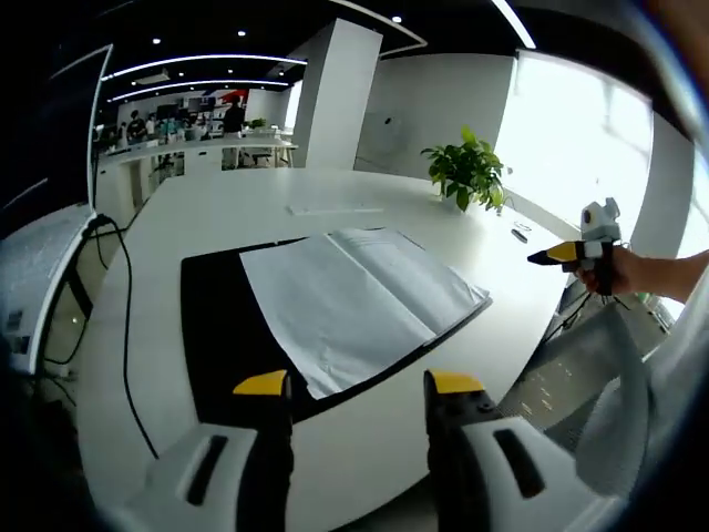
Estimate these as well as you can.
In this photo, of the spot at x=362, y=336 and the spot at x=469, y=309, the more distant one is the spot at x=469, y=309.
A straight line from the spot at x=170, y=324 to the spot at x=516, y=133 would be 298.1cm long.
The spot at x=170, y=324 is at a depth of 22.0cm.
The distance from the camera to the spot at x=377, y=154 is 332.4cm.
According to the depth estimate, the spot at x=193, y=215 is 46.9cm from the camera.
